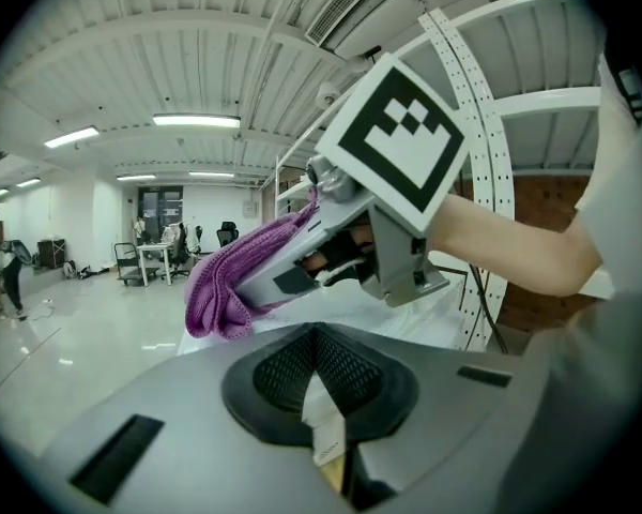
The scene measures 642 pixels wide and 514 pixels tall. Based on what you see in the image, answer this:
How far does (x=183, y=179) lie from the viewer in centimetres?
379.5

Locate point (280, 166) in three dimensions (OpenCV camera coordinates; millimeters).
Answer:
(-479, -1090, 1738)

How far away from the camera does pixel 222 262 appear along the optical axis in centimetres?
12.4

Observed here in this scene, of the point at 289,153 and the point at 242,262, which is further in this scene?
the point at 289,153

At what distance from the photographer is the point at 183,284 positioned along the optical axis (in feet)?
8.189

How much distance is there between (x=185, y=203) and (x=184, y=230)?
2536 millimetres

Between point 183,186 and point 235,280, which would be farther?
point 183,186

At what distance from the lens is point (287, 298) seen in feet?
0.409

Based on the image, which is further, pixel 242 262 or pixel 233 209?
pixel 233 209

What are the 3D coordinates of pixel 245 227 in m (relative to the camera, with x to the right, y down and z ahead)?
(-2.545, -0.980, 5.059)

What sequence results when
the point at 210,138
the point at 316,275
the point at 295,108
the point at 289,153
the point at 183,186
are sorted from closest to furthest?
the point at 316,275 < the point at 289,153 < the point at 295,108 < the point at 210,138 < the point at 183,186

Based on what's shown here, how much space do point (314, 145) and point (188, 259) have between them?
3768 millimetres

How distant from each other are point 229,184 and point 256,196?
3.142ft

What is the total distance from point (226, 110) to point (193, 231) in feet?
7.665

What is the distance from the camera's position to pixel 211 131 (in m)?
1.848

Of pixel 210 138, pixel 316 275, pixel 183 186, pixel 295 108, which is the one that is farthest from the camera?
pixel 183 186

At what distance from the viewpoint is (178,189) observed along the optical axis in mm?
3985

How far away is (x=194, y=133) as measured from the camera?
5.902ft

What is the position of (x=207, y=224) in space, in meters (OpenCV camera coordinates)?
(-3.699, -1.025, 4.485)

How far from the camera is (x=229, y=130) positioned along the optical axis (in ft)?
6.385

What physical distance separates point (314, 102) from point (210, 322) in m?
2.759

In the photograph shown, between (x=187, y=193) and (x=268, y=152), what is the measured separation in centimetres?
318.0

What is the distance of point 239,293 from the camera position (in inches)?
5.05
